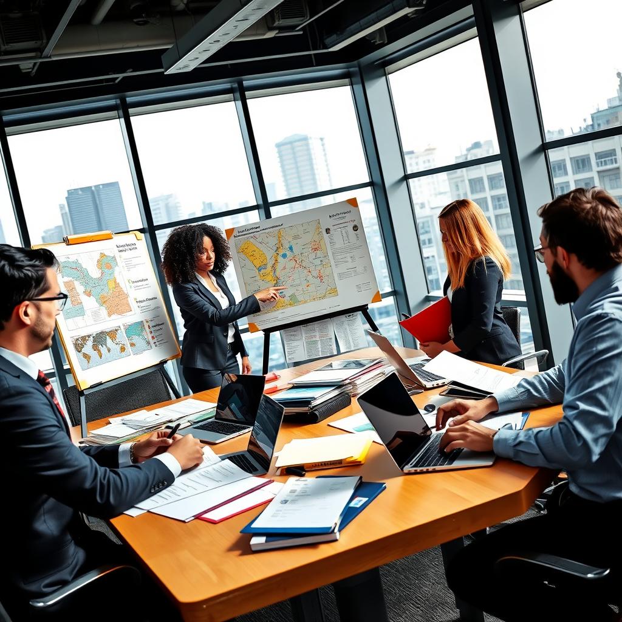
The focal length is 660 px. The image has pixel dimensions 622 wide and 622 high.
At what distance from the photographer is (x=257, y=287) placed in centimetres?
447

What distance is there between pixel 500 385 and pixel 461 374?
15cm

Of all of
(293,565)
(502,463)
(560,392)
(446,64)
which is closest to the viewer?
(293,565)

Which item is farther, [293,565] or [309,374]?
[309,374]

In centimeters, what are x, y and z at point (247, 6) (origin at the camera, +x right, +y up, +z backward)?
(-34, 163, -354)

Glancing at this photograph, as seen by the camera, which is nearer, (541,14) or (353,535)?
(353,535)

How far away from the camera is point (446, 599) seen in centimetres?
271

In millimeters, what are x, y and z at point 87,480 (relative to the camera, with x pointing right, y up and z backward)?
(-605, -457, -1792)

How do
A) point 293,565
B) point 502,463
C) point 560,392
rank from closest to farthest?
point 293,565
point 502,463
point 560,392

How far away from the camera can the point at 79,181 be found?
17.9 ft

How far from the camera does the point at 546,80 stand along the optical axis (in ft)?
15.3

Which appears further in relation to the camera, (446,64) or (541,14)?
(446,64)

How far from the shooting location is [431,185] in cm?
594

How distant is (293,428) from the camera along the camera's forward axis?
2.51m

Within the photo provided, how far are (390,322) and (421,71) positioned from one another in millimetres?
2282

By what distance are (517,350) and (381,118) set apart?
3.28 m

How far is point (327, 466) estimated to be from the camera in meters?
2.02

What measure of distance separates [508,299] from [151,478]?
395 centimetres

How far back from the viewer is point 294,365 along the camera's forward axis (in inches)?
211

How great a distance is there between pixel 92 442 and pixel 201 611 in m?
1.59

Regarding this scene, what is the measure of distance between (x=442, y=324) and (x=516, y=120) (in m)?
1.95

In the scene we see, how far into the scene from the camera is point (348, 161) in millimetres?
6270

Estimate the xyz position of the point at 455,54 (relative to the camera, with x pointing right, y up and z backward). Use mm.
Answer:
(1159, 2062, -5324)
